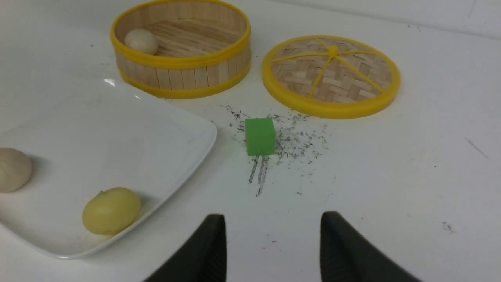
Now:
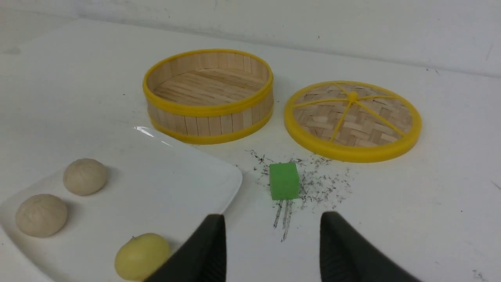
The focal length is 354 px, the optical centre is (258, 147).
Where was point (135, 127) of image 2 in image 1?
[103, 80]
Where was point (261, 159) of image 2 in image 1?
[237, 115]
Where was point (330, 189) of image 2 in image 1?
[307, 145]
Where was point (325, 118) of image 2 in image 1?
[303, 73]
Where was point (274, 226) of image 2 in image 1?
[250, 181]
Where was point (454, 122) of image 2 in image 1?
[432, 79]
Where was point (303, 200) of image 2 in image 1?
[280, 156]
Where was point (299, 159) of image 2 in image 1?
[276, 115]
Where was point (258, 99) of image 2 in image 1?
[235, 52]
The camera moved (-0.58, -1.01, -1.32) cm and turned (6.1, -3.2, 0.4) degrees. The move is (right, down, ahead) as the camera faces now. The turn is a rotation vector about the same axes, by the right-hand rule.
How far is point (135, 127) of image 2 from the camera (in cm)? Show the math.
Same point in image 1: (103, 80)
Lens distortion: small
Without the rotation = (103, 80) rotated by (-6.1, 3.2, -0.4) degrees = (128, 120)
Parallax in x = 128 − 135 = -7 px, too small to triangulate
Depth ≈ 56.8 cm
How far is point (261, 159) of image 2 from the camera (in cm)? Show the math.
Same point in image 1: (237, 115)
Lens distortion: small
Without the rotation = (237, 115) rotated by (-6.1, 3.2, -0.4) degrees = (257, 153)
Parallax in y = 153 − 159 = -6 px, too small to triangulate
Depth ≈ 52.8 cm
